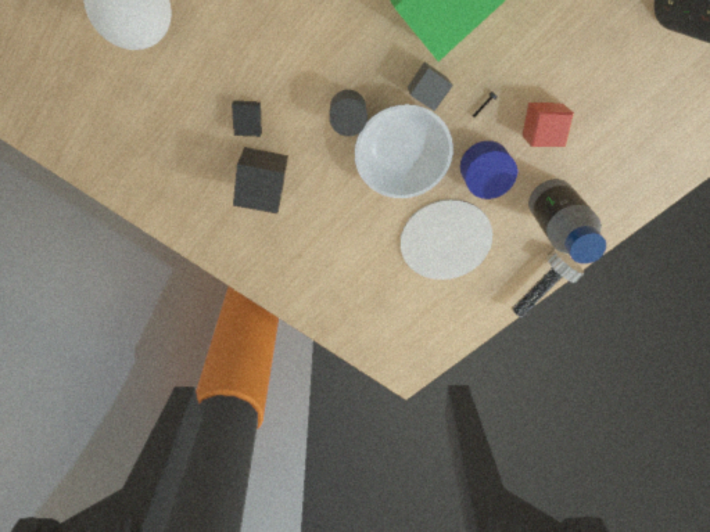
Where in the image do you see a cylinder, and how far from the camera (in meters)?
(488, 169), 0.463 meters

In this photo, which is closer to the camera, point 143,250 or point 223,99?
point 223,99

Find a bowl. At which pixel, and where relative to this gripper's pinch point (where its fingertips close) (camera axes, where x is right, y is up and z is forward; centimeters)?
[404,151], offset (5.4, 14.0, 34.2)

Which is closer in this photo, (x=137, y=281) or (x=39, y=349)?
(x=39, y=349)

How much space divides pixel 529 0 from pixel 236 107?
0.828 feet

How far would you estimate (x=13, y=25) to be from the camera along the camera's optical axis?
415 mm

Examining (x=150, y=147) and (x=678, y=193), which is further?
(x=678, y=193)

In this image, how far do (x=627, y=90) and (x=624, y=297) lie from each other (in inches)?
57.26

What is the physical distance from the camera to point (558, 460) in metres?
2.204

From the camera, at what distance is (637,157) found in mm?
490

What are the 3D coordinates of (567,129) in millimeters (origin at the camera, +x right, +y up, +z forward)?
(180, 116, 442)

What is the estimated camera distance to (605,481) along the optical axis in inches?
90.29

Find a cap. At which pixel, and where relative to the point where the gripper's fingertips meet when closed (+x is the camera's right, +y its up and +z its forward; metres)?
(348, 112), offset (0.003, 0.162, 0.297)

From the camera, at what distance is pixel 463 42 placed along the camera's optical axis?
430 millimetres

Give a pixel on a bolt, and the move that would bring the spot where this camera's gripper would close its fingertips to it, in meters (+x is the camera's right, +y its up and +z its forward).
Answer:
[491,96], offset (0.126, 0.181, 0.313)

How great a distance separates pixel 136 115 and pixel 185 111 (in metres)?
0.043

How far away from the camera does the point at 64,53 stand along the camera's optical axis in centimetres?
42.8

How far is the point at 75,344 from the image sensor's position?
0.643 m

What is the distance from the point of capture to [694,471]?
226.9cm

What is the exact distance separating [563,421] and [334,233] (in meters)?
1.875

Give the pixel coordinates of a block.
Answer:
(429, 86)

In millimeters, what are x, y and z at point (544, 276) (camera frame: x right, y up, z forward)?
(196, -11, 540)
